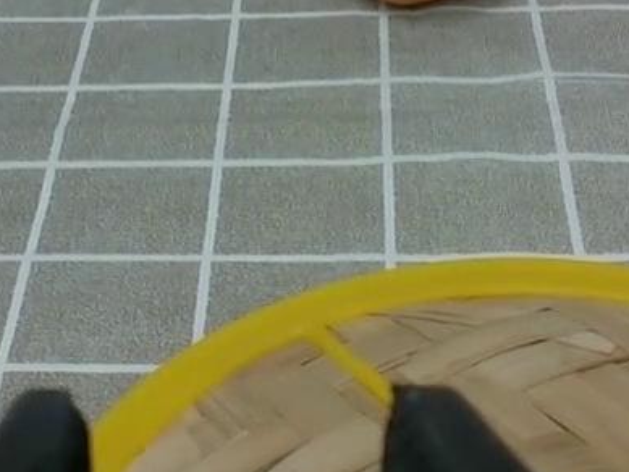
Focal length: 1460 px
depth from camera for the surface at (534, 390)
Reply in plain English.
The camera sees the surface at (534, 390) at a depth of 297 mm.
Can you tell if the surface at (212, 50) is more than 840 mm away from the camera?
no
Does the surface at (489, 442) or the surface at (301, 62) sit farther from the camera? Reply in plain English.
When the surface at (489, 442) and the surface at (301, 62) are compared by camera distance, the farther is the surface at (301, 62).
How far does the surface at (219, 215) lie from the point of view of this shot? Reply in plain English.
The distance between the lens and the surface at (219, 215) is 386 mm.
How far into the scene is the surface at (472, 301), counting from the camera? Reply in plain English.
The surface at (472, 301) is at a depth of 332 mm.
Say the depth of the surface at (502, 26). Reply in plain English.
The distance between the lens and the surface at (502, 26) is 450 mm.
